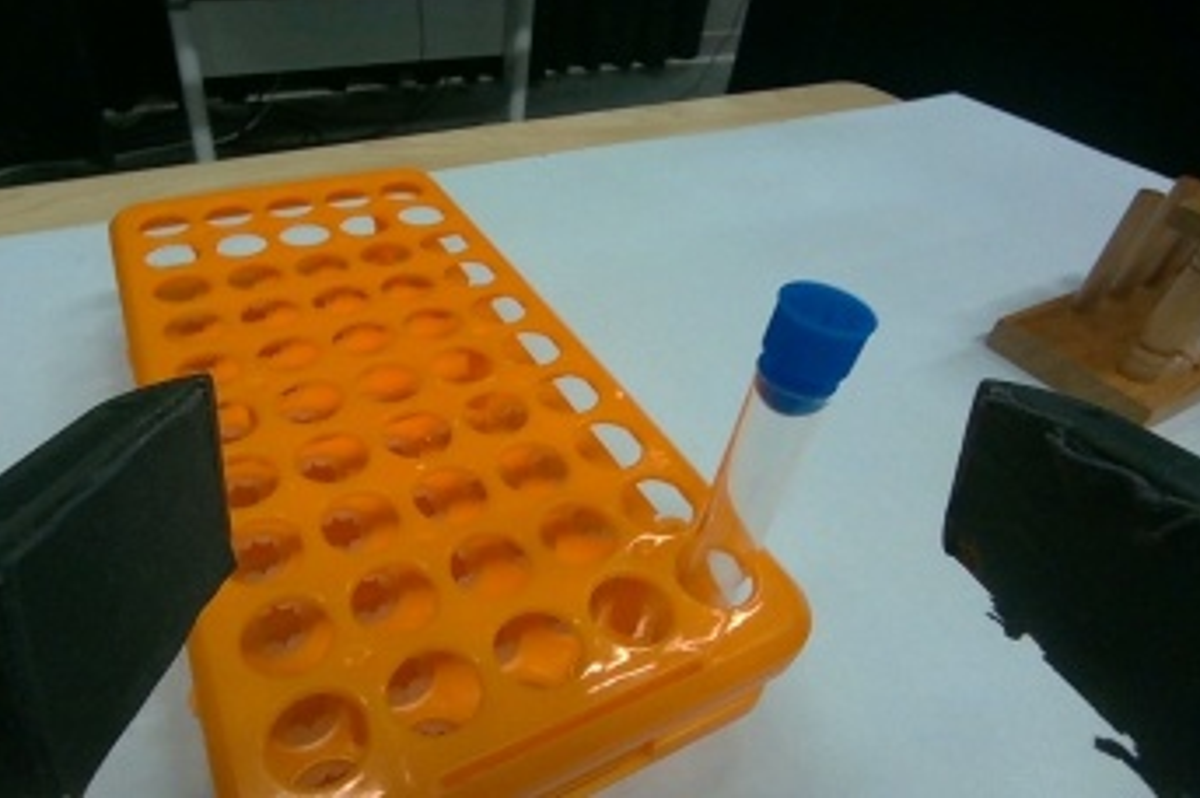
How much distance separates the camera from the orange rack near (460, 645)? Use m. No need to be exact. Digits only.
0.15
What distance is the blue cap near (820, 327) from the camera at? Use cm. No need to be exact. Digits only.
12
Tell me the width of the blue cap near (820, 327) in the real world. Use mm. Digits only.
15
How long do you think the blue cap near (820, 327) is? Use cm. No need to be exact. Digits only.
2
